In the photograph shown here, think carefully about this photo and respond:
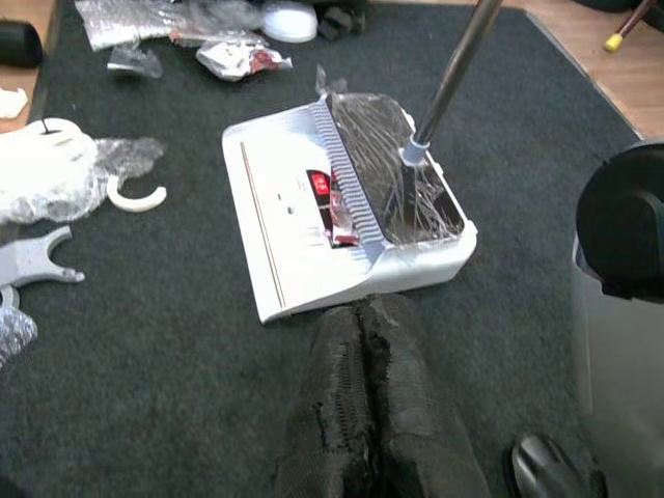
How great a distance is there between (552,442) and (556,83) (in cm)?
63.2

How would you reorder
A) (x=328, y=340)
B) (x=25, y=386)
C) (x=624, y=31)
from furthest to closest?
(x=624, y=31)
(x=25, y=386)
(x=328, y=340)

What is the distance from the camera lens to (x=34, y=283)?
381 millimetres

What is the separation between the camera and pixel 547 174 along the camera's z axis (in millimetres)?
595

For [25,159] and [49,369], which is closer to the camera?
[49,369]

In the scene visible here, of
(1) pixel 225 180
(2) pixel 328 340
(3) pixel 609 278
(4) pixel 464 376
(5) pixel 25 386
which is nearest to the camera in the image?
(2) pixel 328 340

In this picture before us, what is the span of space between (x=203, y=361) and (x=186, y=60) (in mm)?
439

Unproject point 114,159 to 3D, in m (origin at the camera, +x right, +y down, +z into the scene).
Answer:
(-0.231, -0.094, 0.441)

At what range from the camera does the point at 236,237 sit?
0.443m

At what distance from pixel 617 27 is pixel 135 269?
1099 millimetres

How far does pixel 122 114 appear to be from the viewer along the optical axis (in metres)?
0.520

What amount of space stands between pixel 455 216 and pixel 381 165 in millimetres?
92

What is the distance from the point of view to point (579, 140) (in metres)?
0.659

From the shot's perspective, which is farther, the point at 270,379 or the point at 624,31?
the point at 624,31

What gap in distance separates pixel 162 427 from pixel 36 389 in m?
0.104

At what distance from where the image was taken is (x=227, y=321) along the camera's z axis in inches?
15.50

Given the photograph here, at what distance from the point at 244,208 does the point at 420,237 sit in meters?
0.192

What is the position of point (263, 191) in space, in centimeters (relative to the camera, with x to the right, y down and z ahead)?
(-8.1, -6.4, 47.2)

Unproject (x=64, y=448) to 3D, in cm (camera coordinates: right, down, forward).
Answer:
(-20.5, 15.2, 31.8)

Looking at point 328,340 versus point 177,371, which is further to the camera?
point 177,371

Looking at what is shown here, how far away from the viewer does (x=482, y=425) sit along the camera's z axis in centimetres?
38.6

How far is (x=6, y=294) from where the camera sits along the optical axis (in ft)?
1.185

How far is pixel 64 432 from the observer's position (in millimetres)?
324
